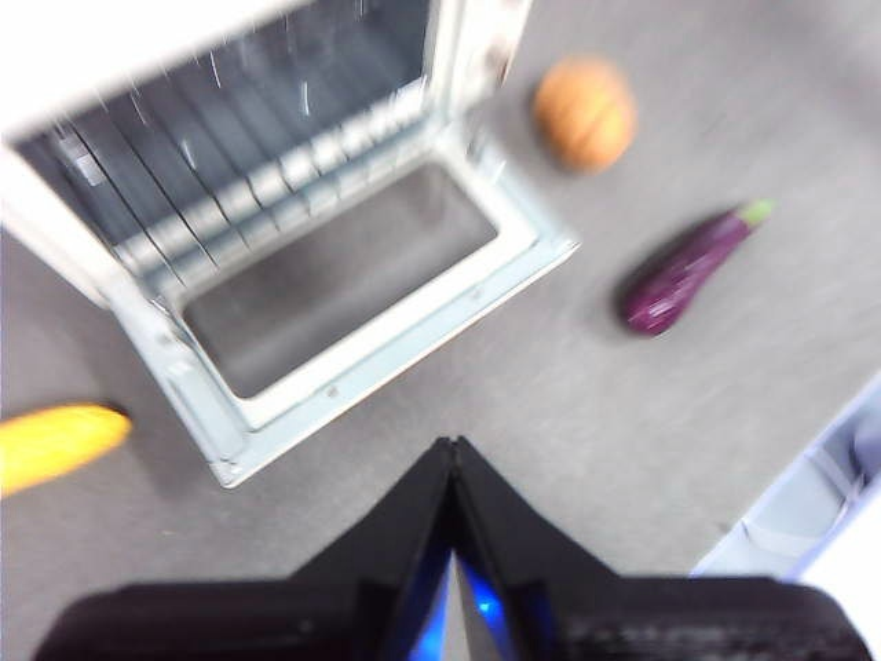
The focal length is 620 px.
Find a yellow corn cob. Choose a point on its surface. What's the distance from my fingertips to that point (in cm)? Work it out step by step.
Where the fingertips would meet: at (455, 481), depth ~ 12.3 cm
Yellow corn cob: at (55, 444), depth ~ 39.3 cm
Ahead = object depth - fingertip depth = 39.3 - 12.3 = 27.0 cm
Right of the fingertips ~ -24.8 cm
Down from the fingertips ~ 4.1 cm
Straight-line distance = sqrt(ahead**2 + right**2 + down**2) = sqrt(27.0**2 + (-24.8)**2 + 4.1**2) = 36.9 cm
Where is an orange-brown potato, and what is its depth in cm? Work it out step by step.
Position in the image: (585, 113)
Edges: (560, 62), (611, 164)
Apparent span = sqrt((611 - 560)**2 + (164 - 62)**2) = 114 px
Real span ~ 9.3 cm
Distance from the camera = focal length * real span / apparent span = 620 * 9.3 / 114 = 50.6 cm
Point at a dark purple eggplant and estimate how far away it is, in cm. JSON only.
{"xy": [688, 266], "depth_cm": 48.1}
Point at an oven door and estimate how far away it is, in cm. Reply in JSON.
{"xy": [359, 295], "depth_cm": 48.4}
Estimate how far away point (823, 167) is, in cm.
56.6
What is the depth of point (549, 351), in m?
0.488
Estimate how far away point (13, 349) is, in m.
0.442
